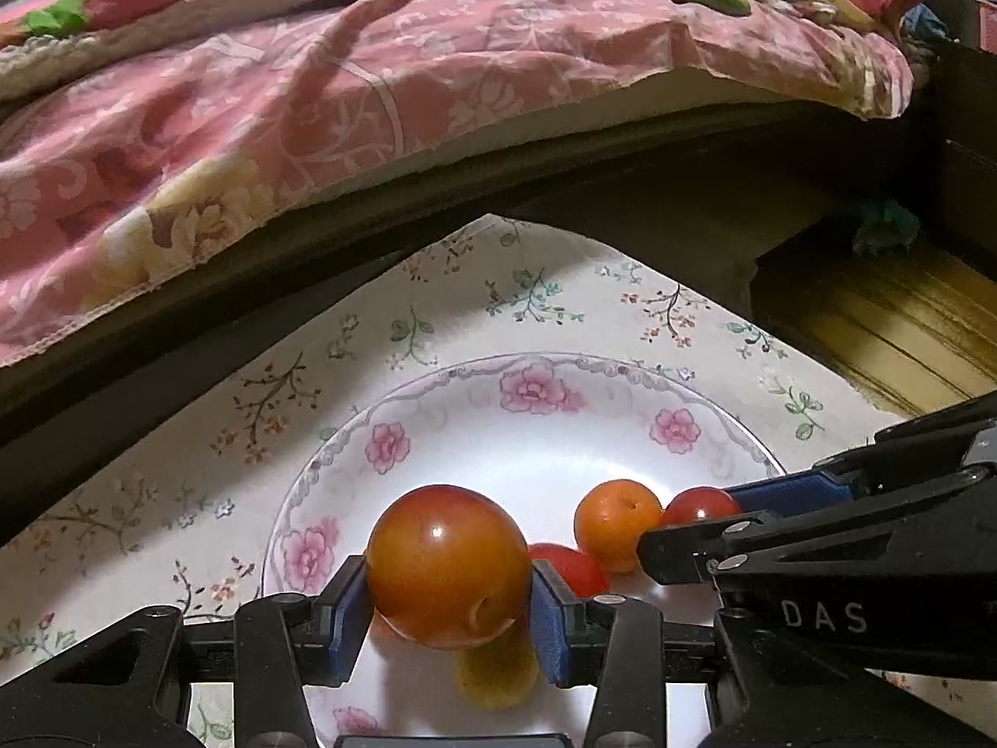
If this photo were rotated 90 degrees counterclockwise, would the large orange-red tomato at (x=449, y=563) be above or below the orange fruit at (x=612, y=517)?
below

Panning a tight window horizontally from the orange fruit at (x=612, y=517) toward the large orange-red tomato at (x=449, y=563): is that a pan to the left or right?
left

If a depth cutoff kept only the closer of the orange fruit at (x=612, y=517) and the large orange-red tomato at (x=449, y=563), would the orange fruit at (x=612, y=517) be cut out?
yes

